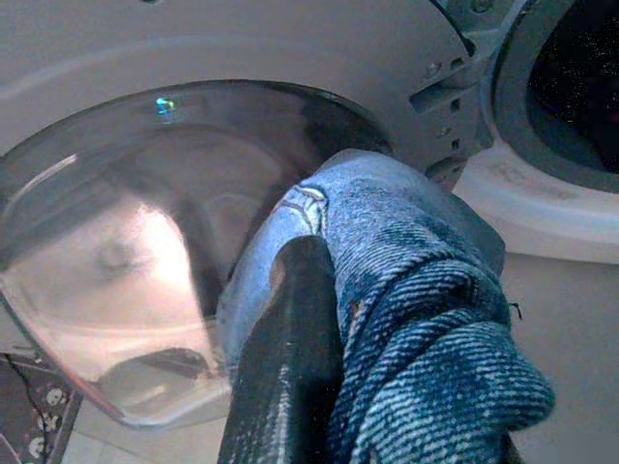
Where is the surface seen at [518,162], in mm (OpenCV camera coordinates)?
(199, -65, 378)

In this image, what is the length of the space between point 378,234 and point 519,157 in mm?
356

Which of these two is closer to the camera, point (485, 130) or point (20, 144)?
point (20, 144)

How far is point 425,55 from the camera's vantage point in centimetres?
24.1

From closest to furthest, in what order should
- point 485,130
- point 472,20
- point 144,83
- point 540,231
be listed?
point 144,83 < point 472,20 < point 485,130 < point 540,231

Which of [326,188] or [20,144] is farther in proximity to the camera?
[20,144]

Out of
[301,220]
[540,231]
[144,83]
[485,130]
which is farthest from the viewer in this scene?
[540,231]

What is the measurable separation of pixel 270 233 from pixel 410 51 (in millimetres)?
161

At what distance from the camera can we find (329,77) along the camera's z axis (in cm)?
22.6

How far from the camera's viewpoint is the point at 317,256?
0.073 meters

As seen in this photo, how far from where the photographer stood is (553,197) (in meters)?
0.414

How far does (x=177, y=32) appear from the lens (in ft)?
0.576

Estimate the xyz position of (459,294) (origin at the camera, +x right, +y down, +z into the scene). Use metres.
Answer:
(0.023, 0.010, 0.062)

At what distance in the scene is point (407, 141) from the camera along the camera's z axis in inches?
11.83

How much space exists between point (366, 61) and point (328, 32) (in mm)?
34

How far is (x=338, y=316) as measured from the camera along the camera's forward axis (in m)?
0.066

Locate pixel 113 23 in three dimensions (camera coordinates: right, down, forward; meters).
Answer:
(-0.083, -0.086, 0.163)

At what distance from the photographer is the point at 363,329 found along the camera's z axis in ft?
0.205

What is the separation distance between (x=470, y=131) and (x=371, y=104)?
110 millimetres

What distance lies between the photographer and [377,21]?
207 millimetres

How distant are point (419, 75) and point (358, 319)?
0.229m

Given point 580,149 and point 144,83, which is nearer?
point 144,83

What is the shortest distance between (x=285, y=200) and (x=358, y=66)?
12.2 cm
